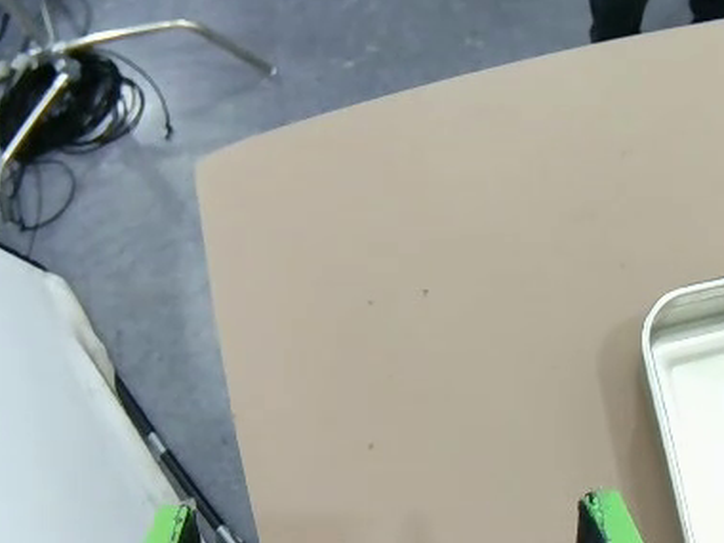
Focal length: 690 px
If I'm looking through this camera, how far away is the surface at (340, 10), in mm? Around 1633 mm.
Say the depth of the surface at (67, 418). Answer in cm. The camera is 114.7 cm from the surface at (67, 418).
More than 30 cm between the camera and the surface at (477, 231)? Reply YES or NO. YES
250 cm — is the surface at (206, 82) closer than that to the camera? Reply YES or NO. YES
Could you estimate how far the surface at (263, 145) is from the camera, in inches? Roughly 18.4 in from the viewpoint.
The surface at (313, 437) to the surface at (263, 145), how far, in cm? About 20.1 cm, straight-line.
